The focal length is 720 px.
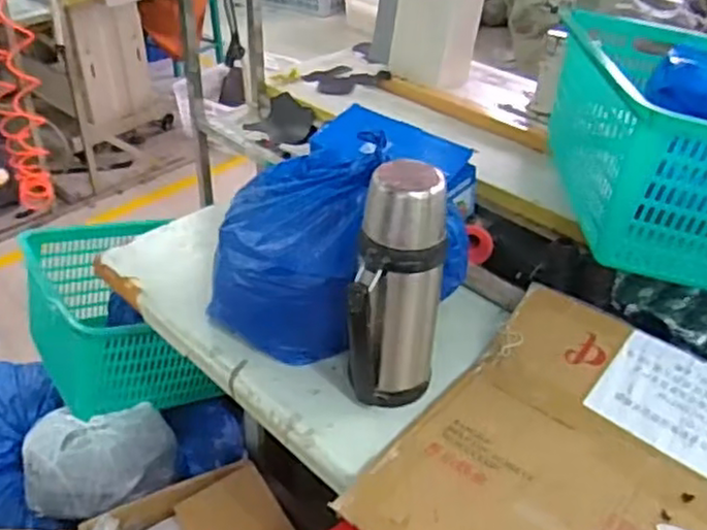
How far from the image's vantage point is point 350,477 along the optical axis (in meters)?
0.902

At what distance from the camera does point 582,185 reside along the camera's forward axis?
111.4 cm

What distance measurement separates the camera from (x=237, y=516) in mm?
1294

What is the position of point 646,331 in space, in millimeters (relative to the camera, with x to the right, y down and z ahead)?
(426, 96, 1060)

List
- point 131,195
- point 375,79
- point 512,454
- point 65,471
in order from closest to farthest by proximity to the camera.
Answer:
1. point 512,454
2. point 65,471
3. point 375,79
4. point 131,195

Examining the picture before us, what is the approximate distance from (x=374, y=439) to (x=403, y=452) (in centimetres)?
6.0

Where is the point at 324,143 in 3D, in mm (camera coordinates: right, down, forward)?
(-56, -233, 1367)

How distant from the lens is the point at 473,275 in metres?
1.192

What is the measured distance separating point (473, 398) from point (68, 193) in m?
2.217

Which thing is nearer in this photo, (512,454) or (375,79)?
(512,454)

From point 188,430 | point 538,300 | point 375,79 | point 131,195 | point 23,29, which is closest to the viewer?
point 538,300

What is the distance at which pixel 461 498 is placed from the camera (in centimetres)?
86.9

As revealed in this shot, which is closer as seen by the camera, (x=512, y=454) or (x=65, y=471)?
(x=512, y=454)

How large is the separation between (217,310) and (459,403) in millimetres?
378

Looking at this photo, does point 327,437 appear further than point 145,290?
No

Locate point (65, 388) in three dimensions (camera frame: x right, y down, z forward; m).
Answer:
(-0.561, 0.239, 1.409)

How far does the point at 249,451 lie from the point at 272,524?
0.265 meters

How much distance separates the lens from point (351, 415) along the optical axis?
3.239 feet

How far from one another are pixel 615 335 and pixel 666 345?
0.220 ft

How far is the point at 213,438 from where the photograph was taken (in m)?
1.444

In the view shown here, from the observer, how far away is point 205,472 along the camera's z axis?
1.397 meters

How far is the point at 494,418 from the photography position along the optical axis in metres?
0.968

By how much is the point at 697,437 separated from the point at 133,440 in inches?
36.79
